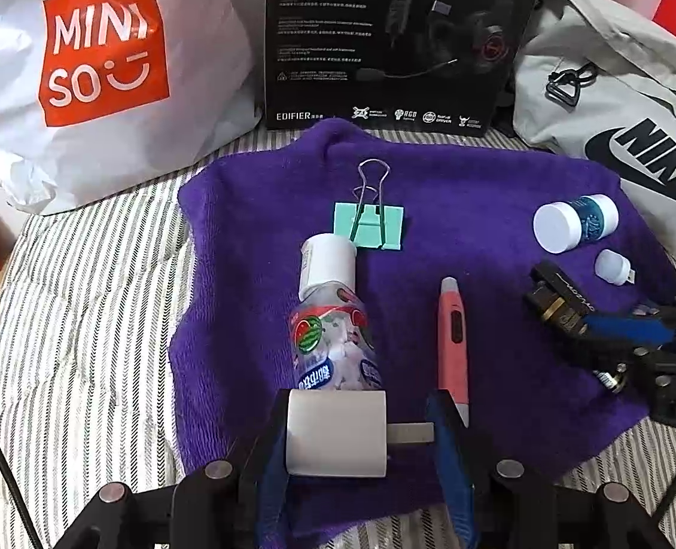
[request] Looking at this photo, what's the depth of the stiff white charger at pixel (338, 433)?
[reply] 94mm
[request] What is the distance between the camera and the surface at (618, 331)?
[reply] 157mm
[request] How long would a straight line from the surface at (249, 164) to the stiff white charger at pixel (338, 433) be?
[reply] 180mm
